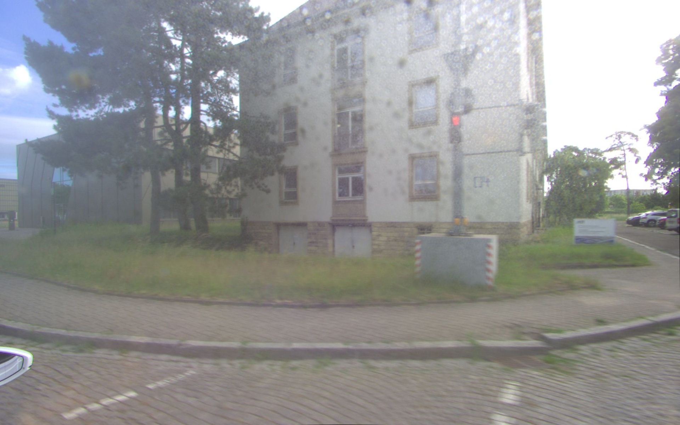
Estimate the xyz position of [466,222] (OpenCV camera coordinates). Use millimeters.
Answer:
(2595, 68, 7123)

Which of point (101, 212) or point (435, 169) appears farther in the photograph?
point (101, 212)

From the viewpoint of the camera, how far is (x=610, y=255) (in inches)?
428

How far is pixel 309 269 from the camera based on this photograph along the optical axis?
782 centimetres

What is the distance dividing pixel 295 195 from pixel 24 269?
15192mm

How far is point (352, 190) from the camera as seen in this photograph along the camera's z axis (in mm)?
19180

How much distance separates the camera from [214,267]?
694 cm

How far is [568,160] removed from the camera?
29.7 metres

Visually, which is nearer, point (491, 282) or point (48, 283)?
point (491, 282)

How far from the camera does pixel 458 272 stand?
657 centimetres

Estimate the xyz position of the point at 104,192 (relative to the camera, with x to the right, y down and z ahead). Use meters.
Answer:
(-22.46, -2.43, 33.13)

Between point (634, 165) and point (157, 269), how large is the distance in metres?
90.1

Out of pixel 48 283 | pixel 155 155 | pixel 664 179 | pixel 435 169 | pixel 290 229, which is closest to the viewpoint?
pixel 48 283

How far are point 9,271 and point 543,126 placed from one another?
12.9 m

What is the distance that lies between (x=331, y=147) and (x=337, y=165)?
1094mm

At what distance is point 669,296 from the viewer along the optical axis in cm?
667

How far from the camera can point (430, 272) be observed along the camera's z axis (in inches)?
265

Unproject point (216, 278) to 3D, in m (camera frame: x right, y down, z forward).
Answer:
(-2.46, 1.15, 6.93)

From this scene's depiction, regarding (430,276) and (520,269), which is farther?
(520,269)

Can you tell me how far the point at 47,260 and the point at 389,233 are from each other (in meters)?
13.4

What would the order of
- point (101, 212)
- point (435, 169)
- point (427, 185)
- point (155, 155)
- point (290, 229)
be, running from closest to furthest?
point (155, 155) → point (435, 169) → point (427, 185) → point (290, 229) → point (101, 212)

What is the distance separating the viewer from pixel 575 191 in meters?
29.5

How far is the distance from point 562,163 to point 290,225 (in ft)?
76.3
